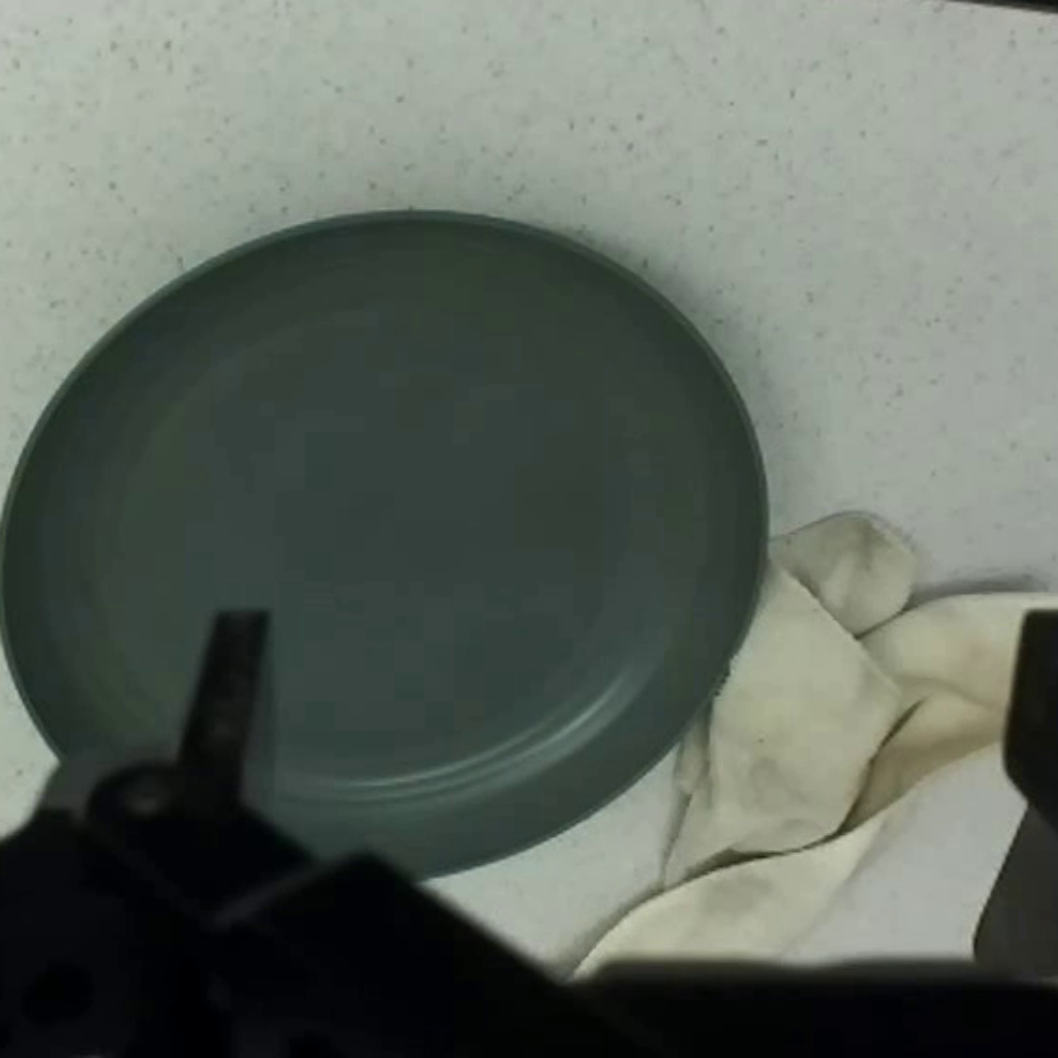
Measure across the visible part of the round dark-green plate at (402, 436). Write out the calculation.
Physical span ≈ 24.5 cm
Edges: (54, 398), (730, 655)
Apparent span = √((730 - 54)² + (655 - 398)²) = 723 px
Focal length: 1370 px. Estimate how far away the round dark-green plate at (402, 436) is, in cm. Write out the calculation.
Distance = focal length × physical span / apparent span = 1370 × 24.5 / 723 = 46.4 cm
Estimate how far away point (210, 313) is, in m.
0.417
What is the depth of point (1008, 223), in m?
0.452
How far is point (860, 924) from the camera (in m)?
0.595
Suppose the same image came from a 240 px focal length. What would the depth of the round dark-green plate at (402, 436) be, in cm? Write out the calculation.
Distance = focal length × physical span / apparent span = 240 × 24.5 / 723 = 8.1 cm
